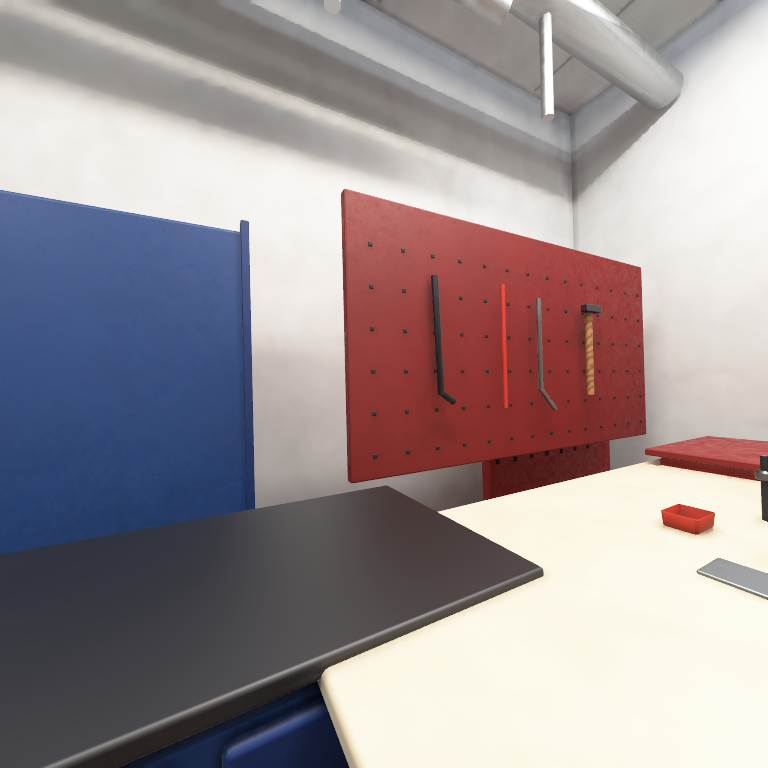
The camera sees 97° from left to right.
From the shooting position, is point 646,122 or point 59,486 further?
point 646,122

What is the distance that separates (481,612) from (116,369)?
1661 mm

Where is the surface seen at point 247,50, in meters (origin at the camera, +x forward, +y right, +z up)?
(2.224, -0.904, 2.208)

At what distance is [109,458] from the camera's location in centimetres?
145.0

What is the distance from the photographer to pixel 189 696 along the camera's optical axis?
0.516m

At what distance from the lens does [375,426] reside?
1.581 meters

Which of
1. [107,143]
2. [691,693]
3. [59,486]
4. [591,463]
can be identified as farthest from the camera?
[591,463]

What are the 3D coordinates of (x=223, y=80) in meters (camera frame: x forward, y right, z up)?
(2.153, -1.029, 1.945)

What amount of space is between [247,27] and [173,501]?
2984 millimetres

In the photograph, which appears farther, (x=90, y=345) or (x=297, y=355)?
(x=297, y=355)

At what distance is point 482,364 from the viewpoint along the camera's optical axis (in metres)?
1.898

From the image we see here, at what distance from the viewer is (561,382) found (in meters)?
2.217

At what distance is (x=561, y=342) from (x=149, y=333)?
2.347 metres

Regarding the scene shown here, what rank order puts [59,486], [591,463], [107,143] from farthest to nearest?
1. [591,463]
2. [107,143]
3. [59,486]

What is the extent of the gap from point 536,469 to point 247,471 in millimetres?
2124

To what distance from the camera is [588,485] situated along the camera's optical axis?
1576 mm

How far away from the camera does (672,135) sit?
117.30 inches

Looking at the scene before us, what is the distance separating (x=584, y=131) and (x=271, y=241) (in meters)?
3.723

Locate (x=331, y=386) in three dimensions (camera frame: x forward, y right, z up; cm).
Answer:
(245.0, -38.3, -1.8)

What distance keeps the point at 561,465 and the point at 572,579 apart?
2202mm

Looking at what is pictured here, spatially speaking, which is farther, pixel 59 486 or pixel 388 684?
pixel 59 486

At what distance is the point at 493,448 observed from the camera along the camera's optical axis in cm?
192.6

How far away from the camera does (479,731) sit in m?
0.472
